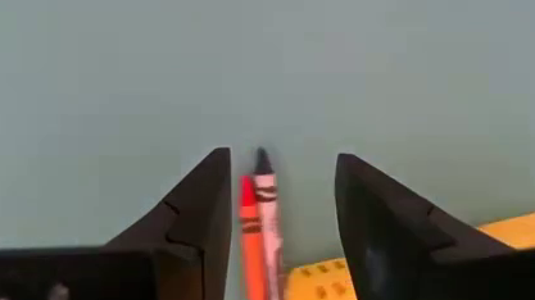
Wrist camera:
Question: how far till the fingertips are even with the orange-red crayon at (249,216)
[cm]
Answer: 5.5 centimetres.

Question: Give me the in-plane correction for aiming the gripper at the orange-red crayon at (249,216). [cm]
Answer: Left by 1.0 centimetres; down by 5.4 centimetres.

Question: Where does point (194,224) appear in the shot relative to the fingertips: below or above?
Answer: Below.

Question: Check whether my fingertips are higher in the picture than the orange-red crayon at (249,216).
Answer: Yes.

